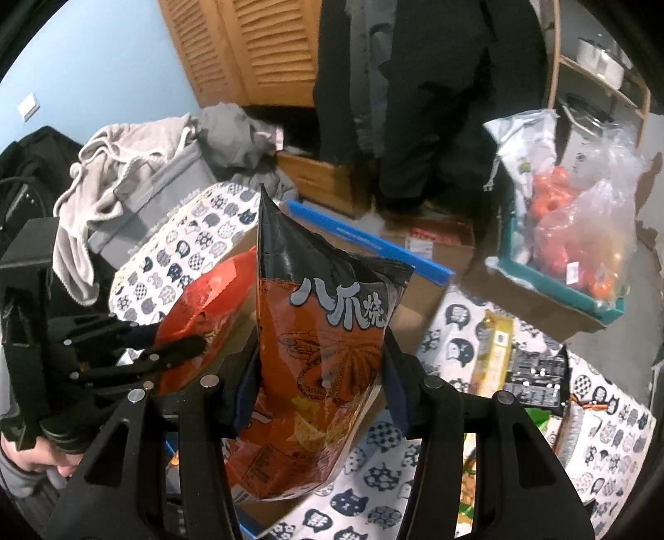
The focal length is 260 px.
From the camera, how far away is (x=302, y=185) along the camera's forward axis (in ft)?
3.048

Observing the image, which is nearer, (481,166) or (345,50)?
(345,50)

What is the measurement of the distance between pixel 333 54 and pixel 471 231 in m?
0.568

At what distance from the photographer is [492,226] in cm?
48.4

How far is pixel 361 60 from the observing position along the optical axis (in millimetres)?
357

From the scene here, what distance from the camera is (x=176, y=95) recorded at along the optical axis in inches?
31.50

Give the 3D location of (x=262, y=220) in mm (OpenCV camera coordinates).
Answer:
(-20, -17, 86)

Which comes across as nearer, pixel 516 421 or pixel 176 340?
pixel 516 421

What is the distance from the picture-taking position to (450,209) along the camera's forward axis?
71.5cm

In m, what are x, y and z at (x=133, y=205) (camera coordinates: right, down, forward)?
(-0.406, -0.137, 0.431)

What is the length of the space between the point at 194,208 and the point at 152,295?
0.214 m

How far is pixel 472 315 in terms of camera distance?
0.289m

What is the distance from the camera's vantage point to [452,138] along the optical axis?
1.419ft

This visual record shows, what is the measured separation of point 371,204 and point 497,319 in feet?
2.337

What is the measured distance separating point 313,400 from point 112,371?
128 millimetres

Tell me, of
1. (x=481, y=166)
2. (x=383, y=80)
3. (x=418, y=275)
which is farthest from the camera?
(x=481, y=166)

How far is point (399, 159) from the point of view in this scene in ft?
1.464
